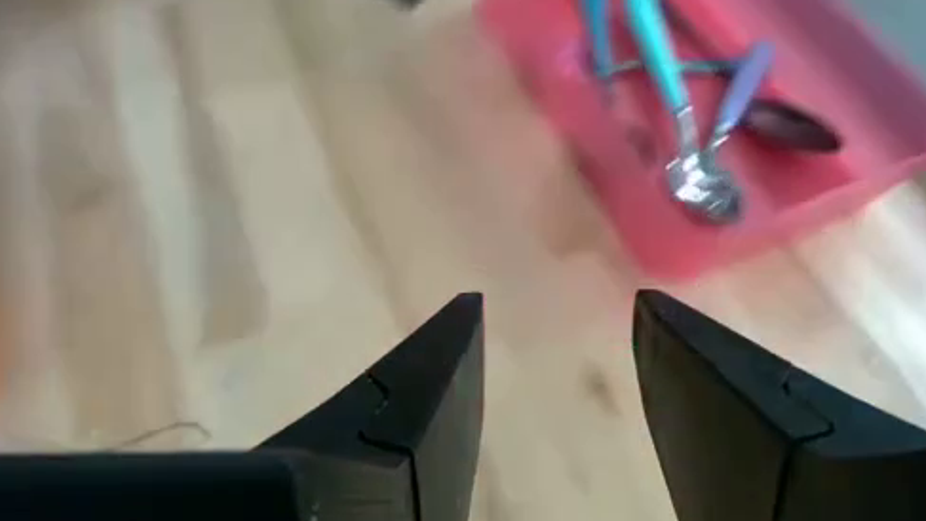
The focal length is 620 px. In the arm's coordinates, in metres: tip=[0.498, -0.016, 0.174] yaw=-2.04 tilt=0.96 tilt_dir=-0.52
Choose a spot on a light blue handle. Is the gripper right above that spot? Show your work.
Light blue handle: at (645, 21)
Spot straight below the gripper: (509, 519)
Error right in the image ≈ 0.082 m
Error up in the image ≈ 0.297 m
Image right, in the arm's axes = (cos(yaw), sin(yaw)) = (cos(-2.04), sin(-2.04)) = (-0.452, -0.892)
Image up, in the arm's axes = (-sin(yaw), cos(yaw)) = (0.892, -0.452)
Move = error right * image right + error up * image up = 0.082 * (-0.452, -0.892) + 0.297 * (0.892, -0.452) = (0.228, -0.207) m
Goal = tip + move = (0.498, -0.016) + (0.228, -0.207) = (0.726, -0.223) m
Distance to move = sqrt(0.228^2 + (-0.207)^2) = 0.308 m
Lined up (within 0.02 m)? 0.308 >= 0.02, so no
